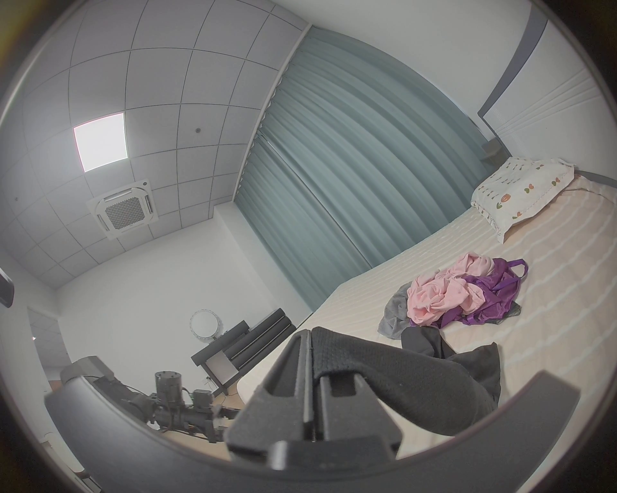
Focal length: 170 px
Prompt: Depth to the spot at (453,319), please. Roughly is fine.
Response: roughly 14 in

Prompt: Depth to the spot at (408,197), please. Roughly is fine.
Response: roughly 54 in

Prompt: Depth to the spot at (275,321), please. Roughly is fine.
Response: roughly 107 in

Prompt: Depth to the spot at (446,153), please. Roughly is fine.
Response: roughly 40 in

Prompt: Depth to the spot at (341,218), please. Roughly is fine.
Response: roughly 76 in

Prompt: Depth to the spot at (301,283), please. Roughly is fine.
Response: roughly 115 in

